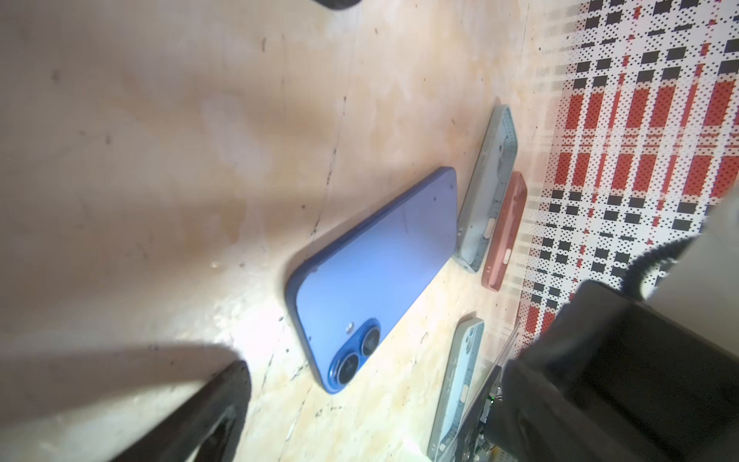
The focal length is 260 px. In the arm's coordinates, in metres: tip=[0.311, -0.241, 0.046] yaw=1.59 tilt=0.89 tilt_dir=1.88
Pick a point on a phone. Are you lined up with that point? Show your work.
Phone: pixel (355, 287)
Going straight down, the gripper lands at: (316, 341)
Gap right in the image ≈ 0.025 m
Gap up in the image ≈ 0.015 m
Image right, in the arm's axes = (cos(yaw), sin(yaw)) = (cos(1.59), sin(1.59)) = (-0.019, 1.000)
Image up, in the arm's axes = (-sin(yaw), cos(yaw)) = (-1.000, -0.019)
Move = gap right × image right + gap up × image up = 0.025 × (-0.019, 1.000) + 0.015 × (-1.000, -0.019) = (-0.015, 0.025) m
Goal = tip + move = (0.311, -0.241) + (-0.015, 0.025) = (0.296, -0.216) m
Distance to move = √((-0.015)² + 0.025²) = 0.029 m
Lined up (within 0.02 m)? 0.029 ≥ 0.02, so no
